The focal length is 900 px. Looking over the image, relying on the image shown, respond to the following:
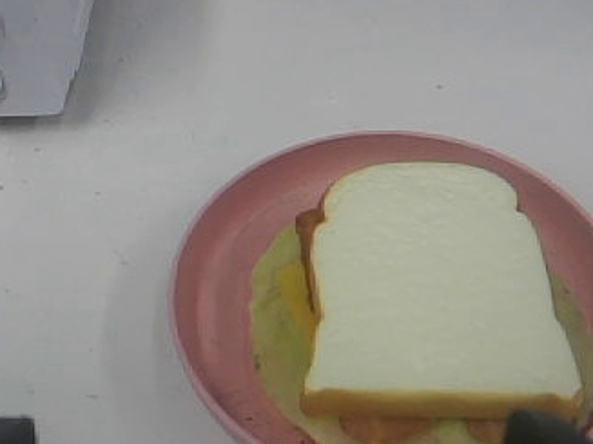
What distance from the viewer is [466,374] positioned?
0.36 m

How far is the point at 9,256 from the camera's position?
472 millimetres

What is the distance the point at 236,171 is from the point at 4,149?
138 mm

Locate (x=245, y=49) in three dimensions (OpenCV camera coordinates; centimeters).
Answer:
(-3.3, -11.2, 59.0)

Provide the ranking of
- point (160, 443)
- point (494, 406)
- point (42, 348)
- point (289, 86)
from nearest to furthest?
1. point (494, 406)
2. point (160, 443)
3. point (42, 348)
4. point (289, 86)

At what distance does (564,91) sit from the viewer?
55.7cm

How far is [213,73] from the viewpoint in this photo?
57.4 centimetres

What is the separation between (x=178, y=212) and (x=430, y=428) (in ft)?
0.63

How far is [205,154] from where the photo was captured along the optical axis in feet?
1.72

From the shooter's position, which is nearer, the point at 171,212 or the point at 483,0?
the point at 171,212

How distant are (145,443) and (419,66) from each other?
0.991 ft

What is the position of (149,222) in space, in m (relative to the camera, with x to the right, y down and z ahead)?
(-0.079, 0.000, 0.487)

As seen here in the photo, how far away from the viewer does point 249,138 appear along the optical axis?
1.744ft

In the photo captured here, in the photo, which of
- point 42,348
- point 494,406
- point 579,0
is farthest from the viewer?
point 579,0

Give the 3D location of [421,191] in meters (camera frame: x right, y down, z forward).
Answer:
(0.059, -0.015, 0.432)

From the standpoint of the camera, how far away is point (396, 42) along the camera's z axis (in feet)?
1.94

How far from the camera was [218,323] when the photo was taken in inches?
17.03

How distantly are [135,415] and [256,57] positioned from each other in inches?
10.52

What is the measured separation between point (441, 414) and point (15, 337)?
0.21m

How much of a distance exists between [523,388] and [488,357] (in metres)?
0.02

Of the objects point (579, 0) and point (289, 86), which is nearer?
point (289, 86)

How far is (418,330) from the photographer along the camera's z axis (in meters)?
0.38
